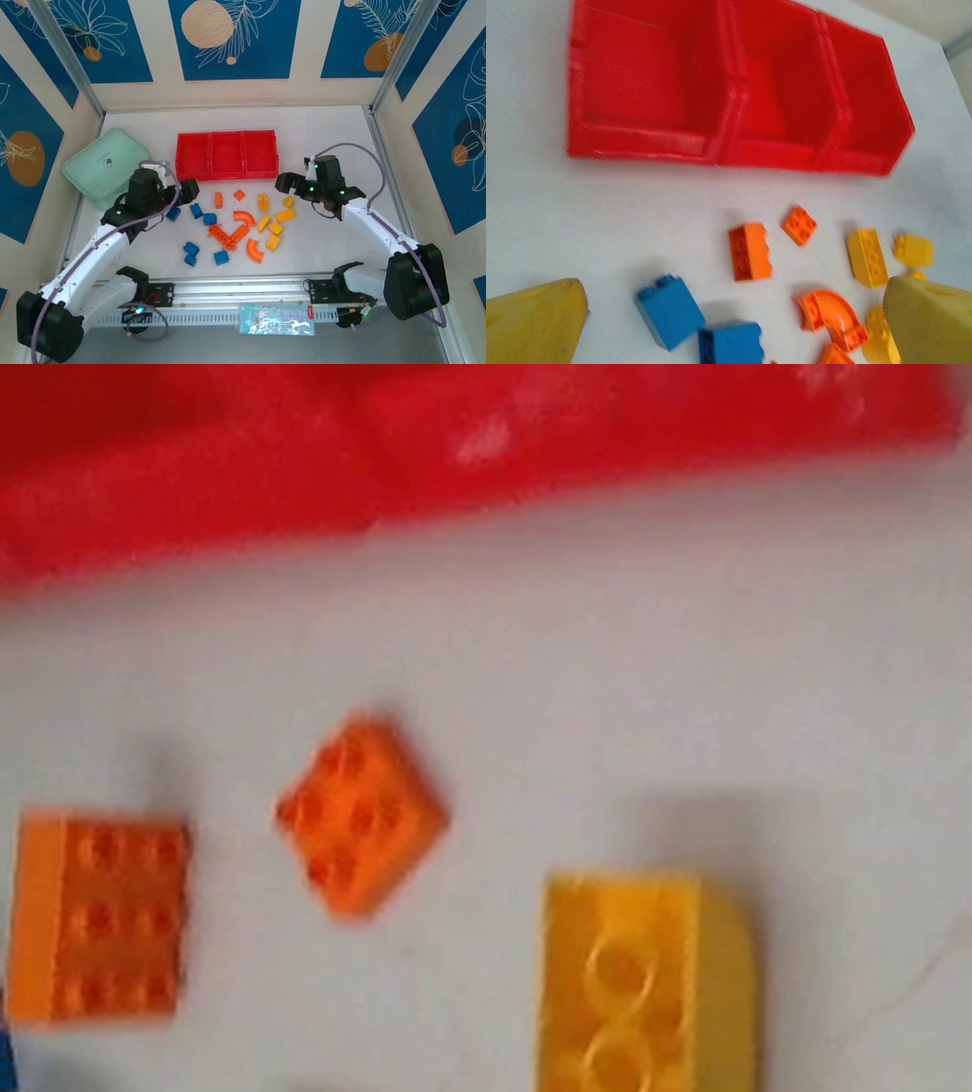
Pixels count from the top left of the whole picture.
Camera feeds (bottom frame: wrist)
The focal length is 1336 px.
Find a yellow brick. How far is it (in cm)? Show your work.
Pixel: (648, 1076)
Edges: (535, 1078), (761, 1089)
Span in the image = √((761 - 535)² + (1089 - 1078)²) = 226 px
Physical span ≈ 3.7 cm
Distance = focal length × physical span / span in the image = 1336 × 3.7 / 226 = 21.9 cm
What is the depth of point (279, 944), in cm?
29.4
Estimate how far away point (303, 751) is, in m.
0.30
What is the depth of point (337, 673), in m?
0.29
